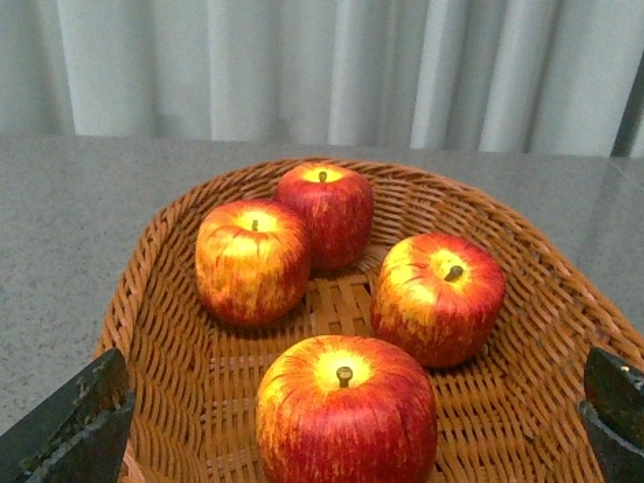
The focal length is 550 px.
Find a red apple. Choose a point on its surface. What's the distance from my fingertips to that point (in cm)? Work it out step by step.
Where the fingertips would meet: pixel (345, 357), depth ≈ 10.2 cm
Red apple: pixel (330, 196), depth ≈ 34.4 cm
Forward = object depth − fingertip depth = 34.4 − 10.2 = 24.2 cm
Right of the fingertips ≈ 1.1 cm
Down from the fingertips ≈ -5.0 cm
Straight-line distance = √(forward² + right² + down²) = √(24.2² + 1.1² + (-5.0)²) = 24.7 cm
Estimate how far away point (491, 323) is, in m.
0.282
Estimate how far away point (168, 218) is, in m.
0.341
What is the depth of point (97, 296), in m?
0.376
